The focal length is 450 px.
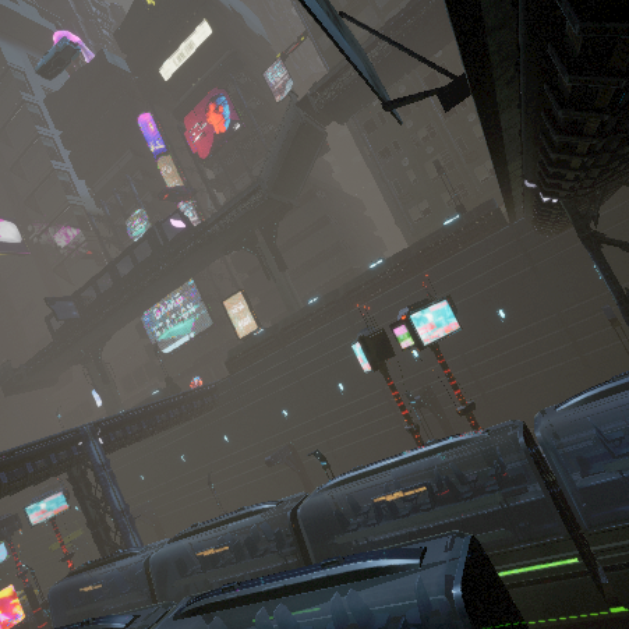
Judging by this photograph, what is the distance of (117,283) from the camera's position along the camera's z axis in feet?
141

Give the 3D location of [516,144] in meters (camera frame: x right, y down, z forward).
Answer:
(5.71, -4.77, 13.12)

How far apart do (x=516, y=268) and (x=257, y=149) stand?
93.8ft

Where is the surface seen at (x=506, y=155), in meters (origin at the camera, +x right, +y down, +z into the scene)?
(5.65, -4.63, 13.62)

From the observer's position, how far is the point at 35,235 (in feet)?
229

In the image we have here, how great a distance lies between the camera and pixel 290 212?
47.3 meters

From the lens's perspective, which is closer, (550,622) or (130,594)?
(550,622)

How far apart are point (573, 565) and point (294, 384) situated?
81.4 feet

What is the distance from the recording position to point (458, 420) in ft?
98.2

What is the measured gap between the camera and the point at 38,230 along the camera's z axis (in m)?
69.4

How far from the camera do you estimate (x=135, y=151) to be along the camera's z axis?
56.8 m

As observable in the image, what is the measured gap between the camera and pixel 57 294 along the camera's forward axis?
68.7m

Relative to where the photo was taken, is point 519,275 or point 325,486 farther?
point 519,275

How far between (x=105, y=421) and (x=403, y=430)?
809 inches

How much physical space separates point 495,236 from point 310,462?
21.1 meters

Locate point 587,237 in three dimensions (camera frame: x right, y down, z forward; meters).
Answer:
(8.80, -2.42, 14.82)

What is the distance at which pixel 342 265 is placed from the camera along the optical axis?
43868 millimetres

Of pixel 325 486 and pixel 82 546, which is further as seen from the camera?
pixel 82 546

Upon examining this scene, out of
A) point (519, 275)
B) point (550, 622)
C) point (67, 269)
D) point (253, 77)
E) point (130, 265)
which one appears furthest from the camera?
point (67, 269)

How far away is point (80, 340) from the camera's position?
47174 millimetres

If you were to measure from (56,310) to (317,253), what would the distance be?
86.3 feet

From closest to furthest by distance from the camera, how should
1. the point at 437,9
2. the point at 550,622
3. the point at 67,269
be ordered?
the point at 550,622 → the point at 437,9 → the point at 67,269

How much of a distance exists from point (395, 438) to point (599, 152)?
2545cm
